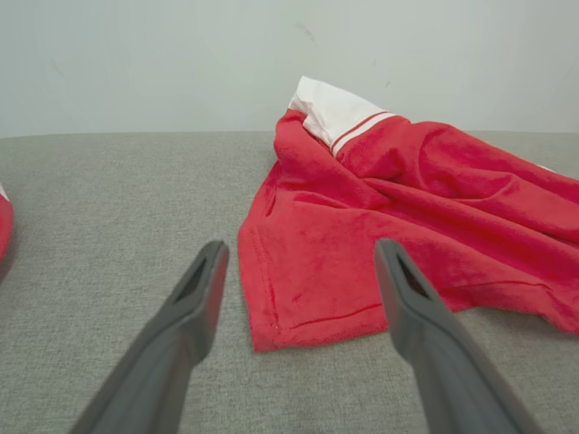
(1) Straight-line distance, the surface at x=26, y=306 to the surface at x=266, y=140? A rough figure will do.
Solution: 27 cm
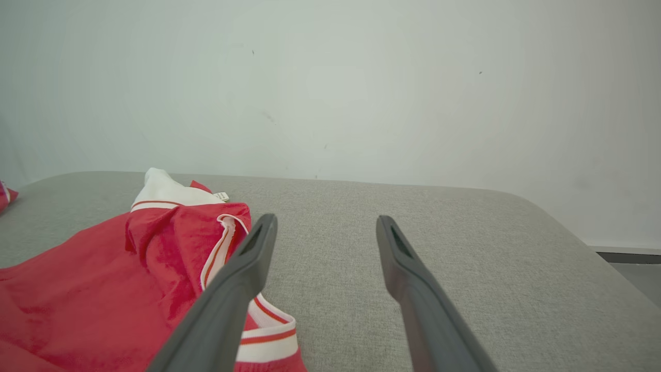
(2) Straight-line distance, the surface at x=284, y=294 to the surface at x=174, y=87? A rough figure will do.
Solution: 72 cm
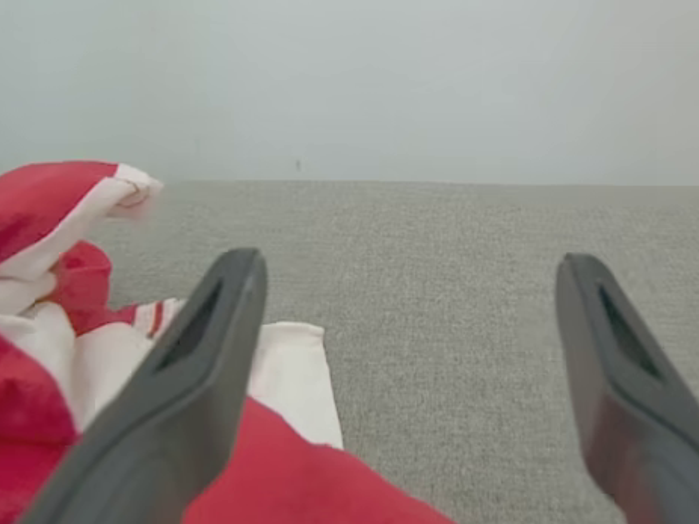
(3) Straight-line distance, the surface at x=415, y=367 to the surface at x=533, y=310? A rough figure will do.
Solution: 7 cm
